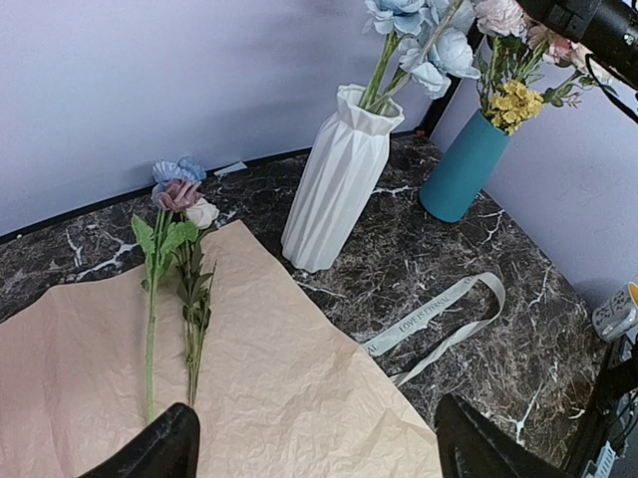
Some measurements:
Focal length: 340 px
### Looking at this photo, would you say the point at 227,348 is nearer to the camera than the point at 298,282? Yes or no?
yes

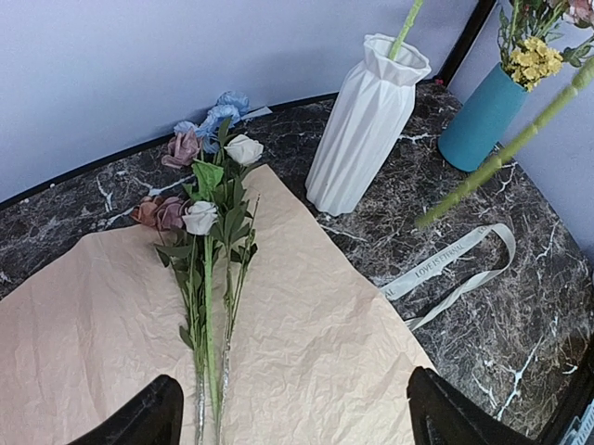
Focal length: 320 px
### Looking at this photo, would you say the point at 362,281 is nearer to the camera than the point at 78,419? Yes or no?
no

